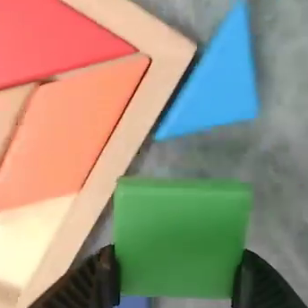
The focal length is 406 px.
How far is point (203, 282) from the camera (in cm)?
12.5
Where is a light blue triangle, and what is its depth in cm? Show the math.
Position in the image: (217, 76)
Edge pixels: (196, 65), (260, 102)
Apparent span = sqrt((260 - 196)^2 + (102 - 65)^2) = 74 px
True span ≈ 2.4 cm
Depth = focal length * true span / apparent span = 406 * 2.4 / 74 = 13.2 cm
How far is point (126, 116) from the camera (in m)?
0.131
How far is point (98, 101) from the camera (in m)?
0.128
